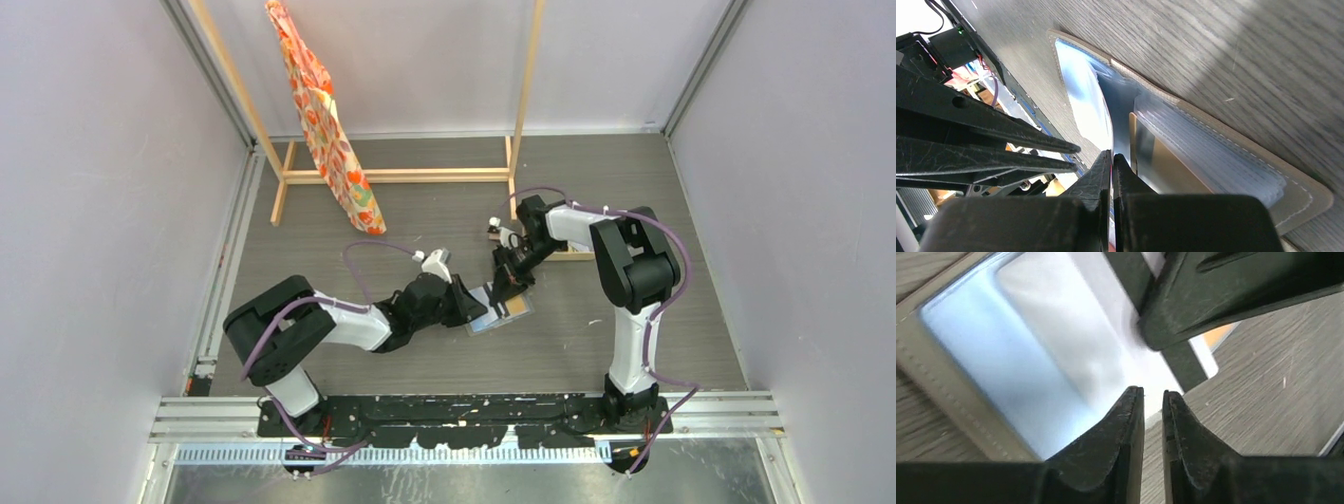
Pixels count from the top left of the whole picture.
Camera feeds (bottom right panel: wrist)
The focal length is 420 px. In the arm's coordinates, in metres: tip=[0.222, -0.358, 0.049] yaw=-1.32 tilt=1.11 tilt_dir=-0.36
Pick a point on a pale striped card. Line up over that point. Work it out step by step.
Pale striped card: at (1073, 297)
Going straight down, the gripper lands at: (1091, 389)
Offset right in the image ~ -0.017 m
Offset up in the image ~ 0.036 m
Image right, in the arm's axes = (cos(yaw), sin(yaw)) = (cos(-1.32), sin(-1.32)) = (0.248, -0.969)
Image up, in the arm's axes = (-sin(yaw), cos(yaw)) = (0.969, 0.248)
Move = offset right * image right + offset up * image up = -0.017 * (0.248, -0.969) + 0.036 * (0.969, 0.248) = (0.031, 0.025) m
Goal = tip + move = (0.222, -0.358) + (0.031, 0.025) = (0.253, -0.333) m
Distance to move = sqrt(0.031**2 + 0.025**2) = 0.040 m
Lined up before moving (within 0.02 m)? 0.040 >= 0.02, so no
